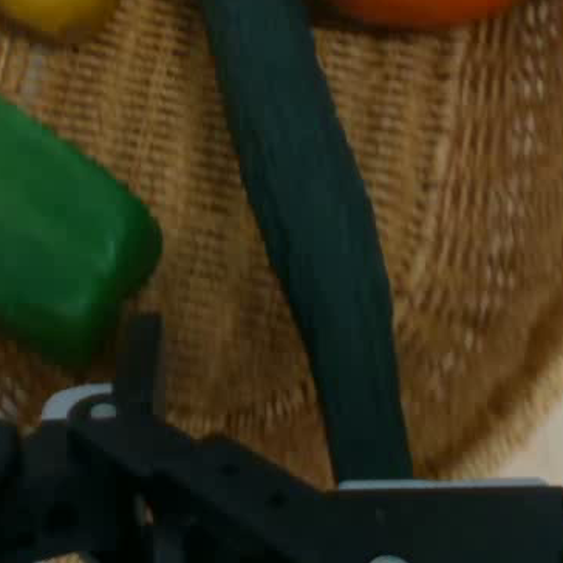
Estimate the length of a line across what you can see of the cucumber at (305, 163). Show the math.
Physical size ≈ 3.4 cm
Endpoints: (243, 182), (349, 151)
Size in pixels = √((349 − 243)² + (182 − 151)²) = 110 px
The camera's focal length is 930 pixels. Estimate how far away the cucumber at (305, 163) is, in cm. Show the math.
Depth = focal length × physical size / size in pixels = 930 × 3.4 / 110 = 28.7 cm
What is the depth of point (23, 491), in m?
0.130
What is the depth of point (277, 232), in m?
0.277
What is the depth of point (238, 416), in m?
0.318
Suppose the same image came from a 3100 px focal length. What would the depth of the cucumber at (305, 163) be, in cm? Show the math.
Depth = focal length × physical size / size in pixels = 3100 × 3.4 / 110 = 95.8 cm
